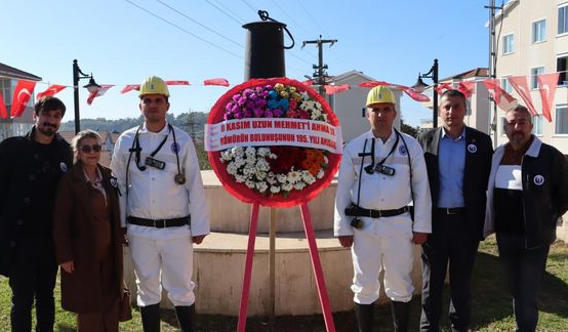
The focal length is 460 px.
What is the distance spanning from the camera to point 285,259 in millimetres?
4674

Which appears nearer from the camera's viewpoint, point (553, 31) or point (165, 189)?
point (165, 189)

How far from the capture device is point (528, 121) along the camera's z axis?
10.9 ft

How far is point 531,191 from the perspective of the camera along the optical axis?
10.6ft

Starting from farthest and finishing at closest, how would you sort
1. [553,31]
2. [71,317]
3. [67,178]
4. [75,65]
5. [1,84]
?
[553,31] > [1,84] > [75,65] > [71,317] > [67,178]

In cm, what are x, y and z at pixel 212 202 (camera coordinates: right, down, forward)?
(-91, 46, 587)

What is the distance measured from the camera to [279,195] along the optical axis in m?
3.13

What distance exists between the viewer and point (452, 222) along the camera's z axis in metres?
3.42

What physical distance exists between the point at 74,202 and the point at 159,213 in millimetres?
552

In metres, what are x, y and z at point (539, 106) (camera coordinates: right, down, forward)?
(14.68, -3.45, 26.93)

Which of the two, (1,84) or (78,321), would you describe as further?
(1,84)

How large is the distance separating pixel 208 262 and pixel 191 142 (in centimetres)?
178

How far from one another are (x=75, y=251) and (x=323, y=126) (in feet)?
6.05

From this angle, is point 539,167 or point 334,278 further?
point 334,278

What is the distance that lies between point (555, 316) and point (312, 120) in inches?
131

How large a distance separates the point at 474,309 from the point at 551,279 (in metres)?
1.73

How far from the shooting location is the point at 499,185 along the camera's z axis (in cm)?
340

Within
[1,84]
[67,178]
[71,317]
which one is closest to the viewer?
[67,178]

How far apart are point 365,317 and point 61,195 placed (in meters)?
2.32

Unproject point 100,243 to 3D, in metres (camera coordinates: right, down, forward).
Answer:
(-1.19, 0.51, 3.00)

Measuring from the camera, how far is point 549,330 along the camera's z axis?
163 inches

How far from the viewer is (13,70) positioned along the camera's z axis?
3108 cm

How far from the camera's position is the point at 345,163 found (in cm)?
338
